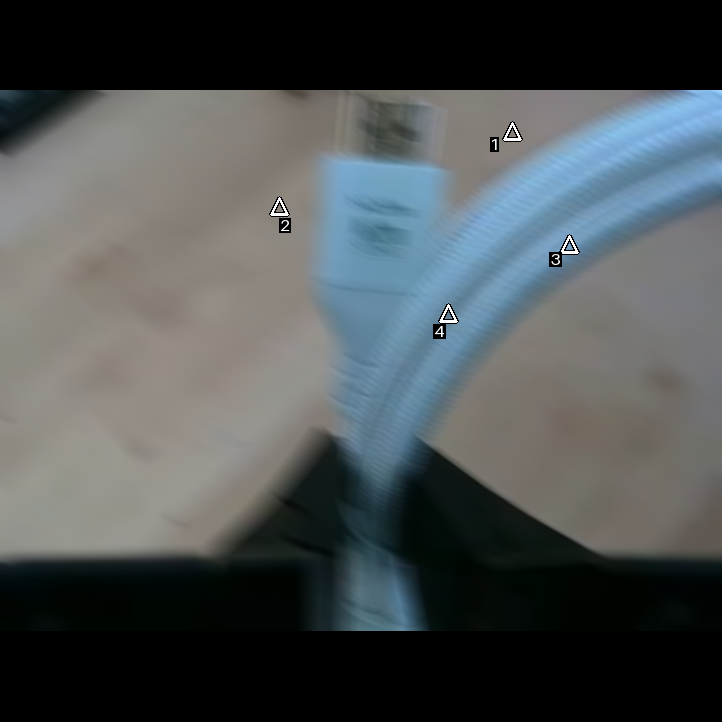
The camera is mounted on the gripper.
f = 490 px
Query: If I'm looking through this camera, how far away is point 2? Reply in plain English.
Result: Approximately 0.369 m.
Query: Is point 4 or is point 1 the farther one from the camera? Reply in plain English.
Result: Point 1, it's more distant.
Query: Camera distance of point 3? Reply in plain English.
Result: Its depth is about 0.085 m.
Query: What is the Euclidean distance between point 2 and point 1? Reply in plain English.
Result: Somewhere around 0.205 m.
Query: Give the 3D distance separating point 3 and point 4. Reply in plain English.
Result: About 0.023 m, straight-line.
